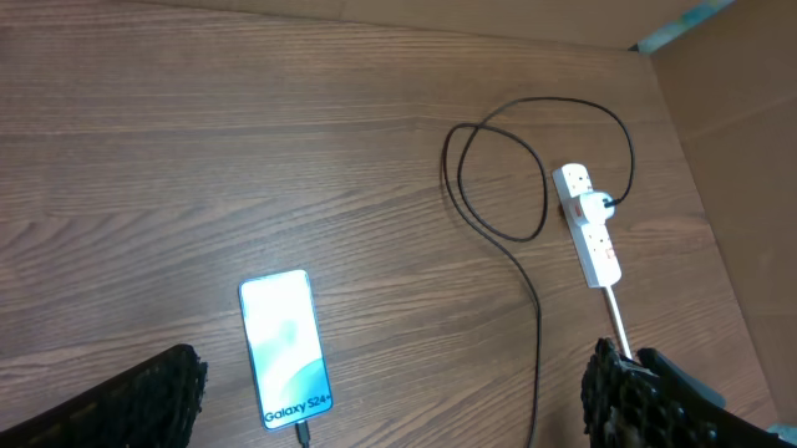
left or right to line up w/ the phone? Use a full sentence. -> The phone is positioned to the gripper's left.
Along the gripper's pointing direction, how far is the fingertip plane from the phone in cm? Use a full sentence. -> The forward distance from the fingertips along the gripper's pointing direction to the phone is 25.4 cm.
